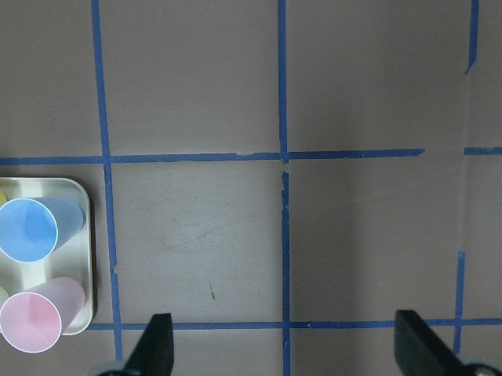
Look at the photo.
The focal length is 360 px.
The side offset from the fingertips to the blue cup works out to 300 mm left.
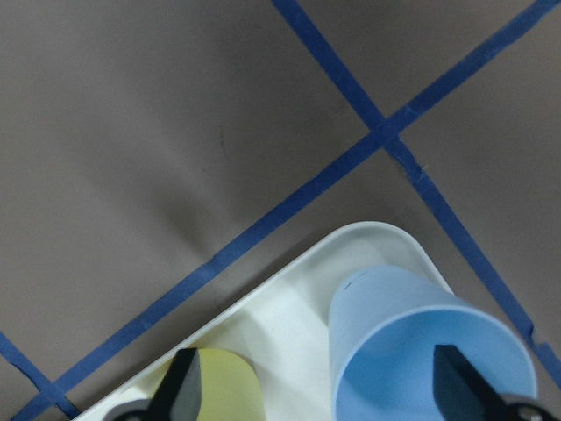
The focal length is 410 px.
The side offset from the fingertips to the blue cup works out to 27 mm right.
